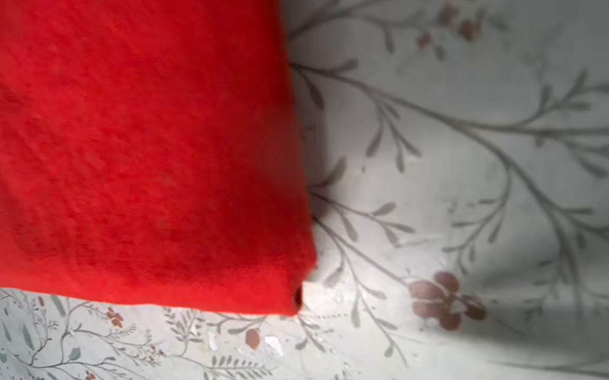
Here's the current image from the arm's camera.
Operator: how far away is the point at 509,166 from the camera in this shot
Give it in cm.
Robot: approximately 9.1 cm
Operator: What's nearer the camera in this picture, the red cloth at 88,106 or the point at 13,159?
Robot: the red cloth at 88,106
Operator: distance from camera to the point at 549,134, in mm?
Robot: approximately 86 mm
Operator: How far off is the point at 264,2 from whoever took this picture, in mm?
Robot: approximately 92 mm
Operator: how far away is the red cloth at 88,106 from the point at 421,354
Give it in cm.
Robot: approximately 13.5 cm
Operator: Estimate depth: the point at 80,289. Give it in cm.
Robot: approximately 13.2 cm
